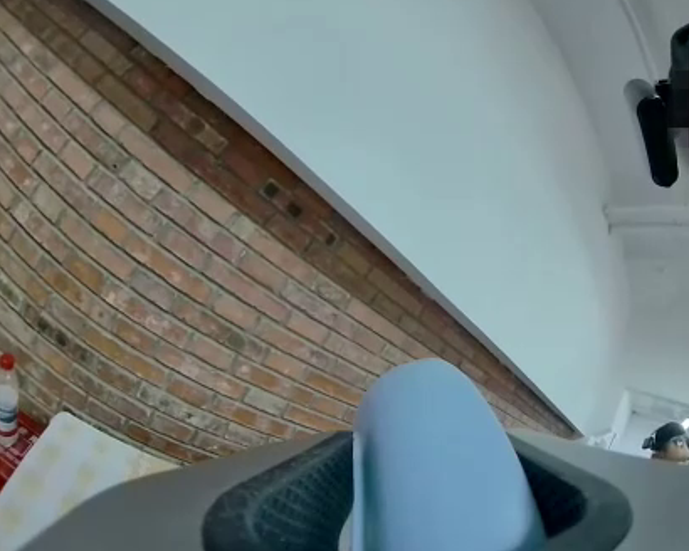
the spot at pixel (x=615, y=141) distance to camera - 111.7 cm
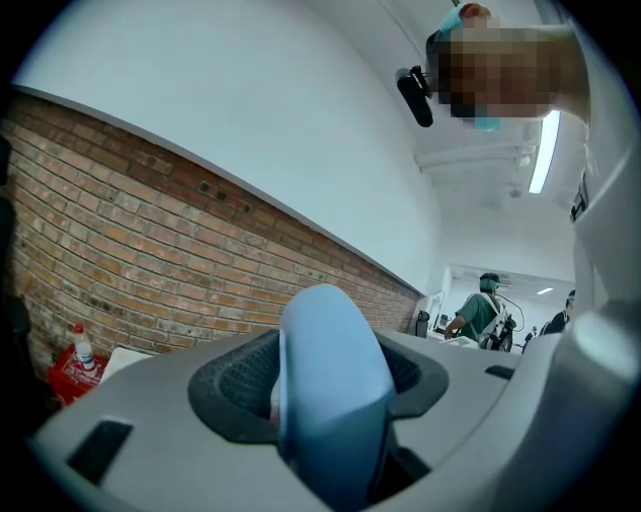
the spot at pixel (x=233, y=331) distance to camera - 65.4 cm
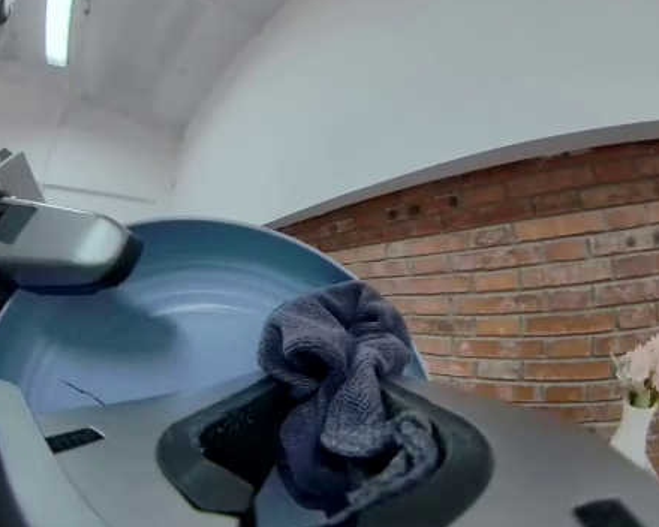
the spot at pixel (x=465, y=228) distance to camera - 58.8 cm
